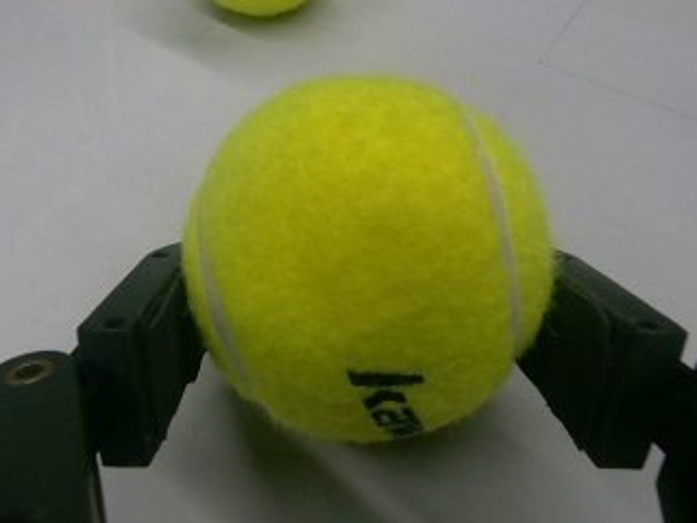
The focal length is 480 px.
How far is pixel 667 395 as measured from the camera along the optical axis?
0.068 meters

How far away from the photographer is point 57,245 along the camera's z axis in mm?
127

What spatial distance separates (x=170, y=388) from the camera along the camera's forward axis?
74 millimetres

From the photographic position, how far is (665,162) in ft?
0.540

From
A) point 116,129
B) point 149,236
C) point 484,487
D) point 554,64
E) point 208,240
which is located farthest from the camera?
point 554,64

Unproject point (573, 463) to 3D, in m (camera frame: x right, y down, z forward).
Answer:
(0.050, 0.045, 0.108)

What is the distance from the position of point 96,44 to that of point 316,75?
3.51 inches

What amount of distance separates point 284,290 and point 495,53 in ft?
0.573

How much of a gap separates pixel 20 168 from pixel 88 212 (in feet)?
0.103

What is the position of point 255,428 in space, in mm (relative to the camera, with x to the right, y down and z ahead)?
(-21, 38, 105)

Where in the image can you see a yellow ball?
(369, 256)

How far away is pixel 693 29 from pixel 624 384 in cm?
21.5

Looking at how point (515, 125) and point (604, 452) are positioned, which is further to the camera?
point (515, 125)

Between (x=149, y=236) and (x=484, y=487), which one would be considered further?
(x=149, y=236)

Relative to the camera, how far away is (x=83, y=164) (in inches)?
5.70

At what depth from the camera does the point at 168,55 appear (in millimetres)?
179

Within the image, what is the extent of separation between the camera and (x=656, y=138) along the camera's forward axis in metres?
0.171

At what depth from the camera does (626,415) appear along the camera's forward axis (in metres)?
0.071
